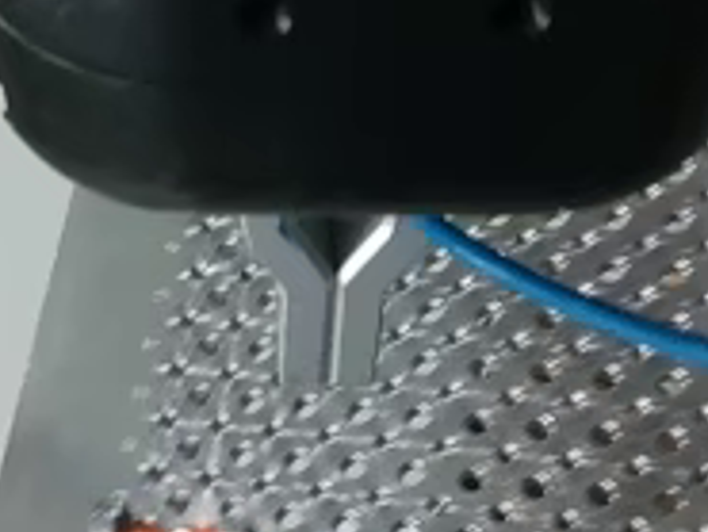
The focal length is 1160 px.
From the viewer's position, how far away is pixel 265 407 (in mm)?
413

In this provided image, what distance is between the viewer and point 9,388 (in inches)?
17.19

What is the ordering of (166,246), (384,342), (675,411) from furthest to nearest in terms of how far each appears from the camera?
(166,246)
(384,342)
(675,411)

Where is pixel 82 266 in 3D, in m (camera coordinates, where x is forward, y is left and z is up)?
(0.453, 0.108, 0.000)

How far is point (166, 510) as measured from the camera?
1.321ft

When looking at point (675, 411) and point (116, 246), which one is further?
point (116, 246)

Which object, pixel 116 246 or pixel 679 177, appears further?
pixel 116 246

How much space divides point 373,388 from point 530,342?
2.20 inches

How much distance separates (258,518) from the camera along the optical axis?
39.5 centimetres

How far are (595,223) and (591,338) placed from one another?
0.145 feet

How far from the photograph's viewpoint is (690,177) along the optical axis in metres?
0.42

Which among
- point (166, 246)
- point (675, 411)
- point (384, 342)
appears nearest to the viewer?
point (675, 411)

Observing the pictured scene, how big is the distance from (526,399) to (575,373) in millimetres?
19

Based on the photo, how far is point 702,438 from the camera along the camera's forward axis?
38.3 cm

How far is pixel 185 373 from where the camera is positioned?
0.43 metres

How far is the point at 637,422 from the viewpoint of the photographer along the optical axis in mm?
388

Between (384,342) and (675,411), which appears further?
(384,342)

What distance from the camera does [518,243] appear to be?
1.397 ft

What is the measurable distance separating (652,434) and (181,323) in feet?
0.56

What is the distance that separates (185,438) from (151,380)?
27 mm

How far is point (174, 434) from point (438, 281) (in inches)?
4.34

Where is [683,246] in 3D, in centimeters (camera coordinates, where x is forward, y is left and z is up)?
(41.3, -11.2, 0.6)

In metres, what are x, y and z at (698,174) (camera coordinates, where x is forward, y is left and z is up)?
(0.424, -0.120, 0.032)
